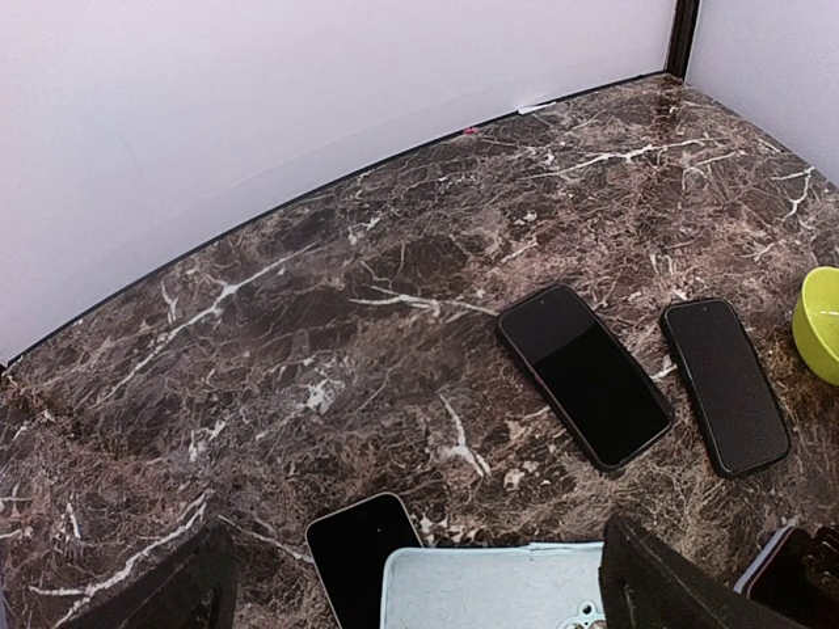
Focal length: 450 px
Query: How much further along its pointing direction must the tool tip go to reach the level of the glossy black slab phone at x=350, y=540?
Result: 12.2 cm
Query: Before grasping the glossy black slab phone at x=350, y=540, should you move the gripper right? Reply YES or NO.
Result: NO
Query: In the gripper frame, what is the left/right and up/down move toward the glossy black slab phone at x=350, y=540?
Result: left by 4.1 cm; down by 15.4 cm
